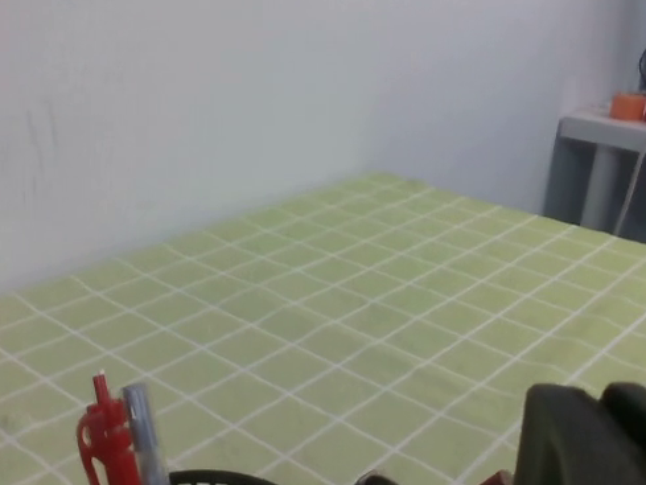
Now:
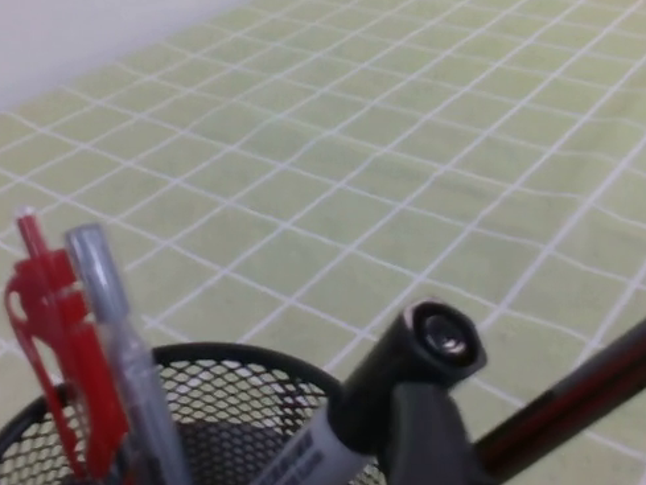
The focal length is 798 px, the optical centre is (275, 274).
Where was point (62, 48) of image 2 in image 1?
[122, 228]
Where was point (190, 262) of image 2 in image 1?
[206, 415]
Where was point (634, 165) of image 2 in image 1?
[583, 379]
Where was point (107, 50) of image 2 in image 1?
[158, 233]
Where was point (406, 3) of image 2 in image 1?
[411, 220]
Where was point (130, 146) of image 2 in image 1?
[167, 314]
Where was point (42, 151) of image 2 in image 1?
[95, 311]
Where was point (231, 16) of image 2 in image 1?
[264, 215]
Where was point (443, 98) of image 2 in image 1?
[432, 304]
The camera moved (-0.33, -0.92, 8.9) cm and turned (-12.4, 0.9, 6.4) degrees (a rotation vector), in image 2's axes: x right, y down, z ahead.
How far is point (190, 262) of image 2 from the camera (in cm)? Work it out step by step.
Same point in image 1: (206, 415)
Lens distortion: small
With the camera's turn undone = (206, 415) rotated by (12.4, -0.9, -6.4) degrees = (201, 249)
Shift in y = 249 - 262 = -13 px
Pixels from centre = 249 - 274 = -25 px
Depth = (focal length × move down - pixels from centre × move ahead) / shift = (798 × (-0.92) - (-25) × 8.9) / (-13) = (-734.16 - (-222.5)) / (-13) = -511.66 / (-13) = 39.4 cm
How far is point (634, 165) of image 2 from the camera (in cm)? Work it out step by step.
Same point in image 1: (583, 379)
Lens distortion: small
With the camera's turn undone = (583, 379) rotated by (12.4, -0.9, -6.4) degrees = (569, 172)
Shift in x = 569 - 634 = -65 px
Pixels from centre = 569 - 275 = 294 px
Depth = (focal length × move right - pixels from centre × move ahead) / shift = (798 × (-0.33) - 294 × 8.9) / (-65) = (-263.34 - 2616.6) / (-65) = -2879.94 / (-65) = 44.3 cm
